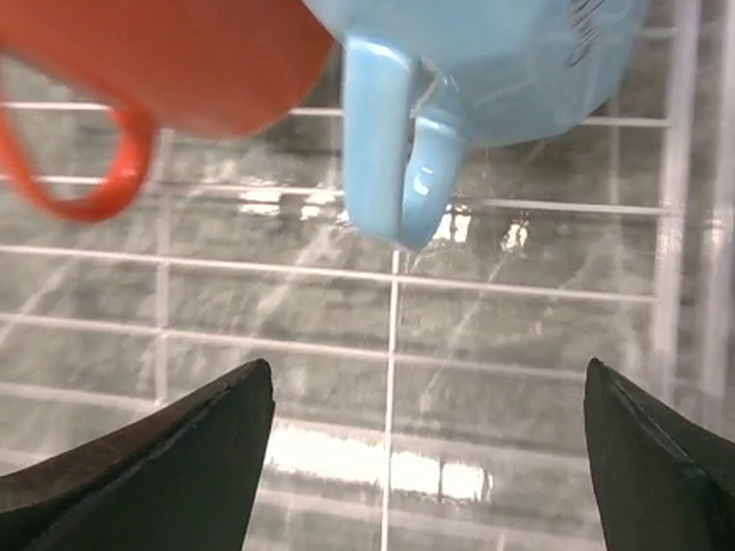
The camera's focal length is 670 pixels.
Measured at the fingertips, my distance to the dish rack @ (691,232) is 5.3 inches.
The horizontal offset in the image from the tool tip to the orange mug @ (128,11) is 2.7 inches to the left.
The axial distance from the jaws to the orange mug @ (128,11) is 2.5 inches.
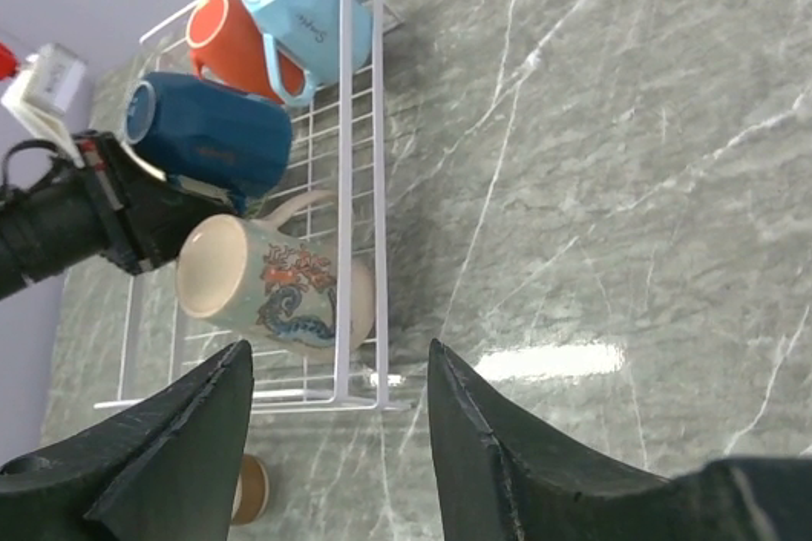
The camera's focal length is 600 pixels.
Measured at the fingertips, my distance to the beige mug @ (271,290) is 10.4 inches.
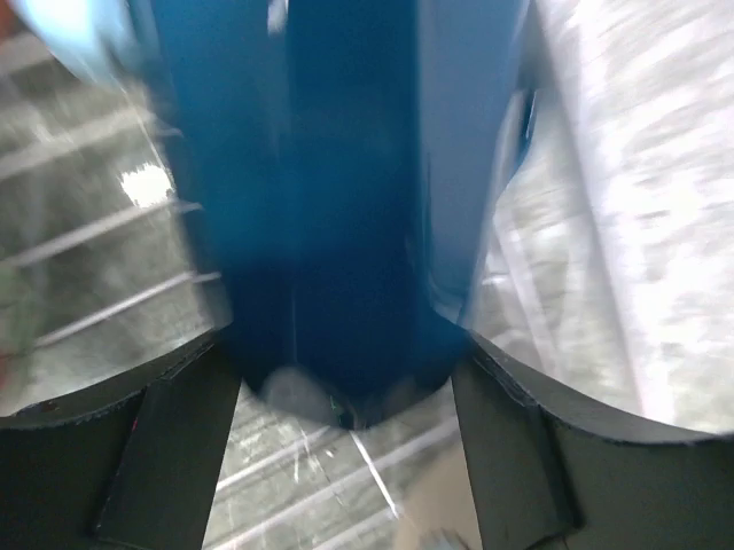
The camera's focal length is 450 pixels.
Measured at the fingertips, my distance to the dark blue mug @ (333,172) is 2.4 inches.
